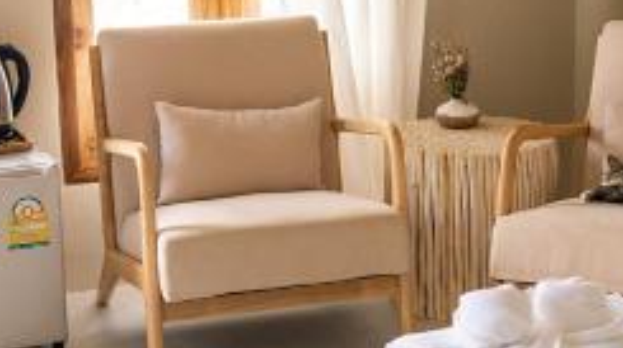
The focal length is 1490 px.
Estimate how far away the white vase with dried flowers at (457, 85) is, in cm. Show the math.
Opposite edges: (453, 44), (458, 130)
Real span ~ 25.1 cm
Span in the image = sqrt((458 - 453)**2 + (130 - 44)**2) = 86 px
Depth = focal length * real span / span in the image = 1490 * 25.1 / 86 = 434.9 cm
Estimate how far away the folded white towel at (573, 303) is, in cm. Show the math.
Opposite edges: (531, 310), (614, 310)
Real span ~ 12.5 cm
Span in the image = 614 - 531 = 83 px
Depth = focal length * real span / span in the image = 1490 * 12.5 / 83 = 224.4 cm
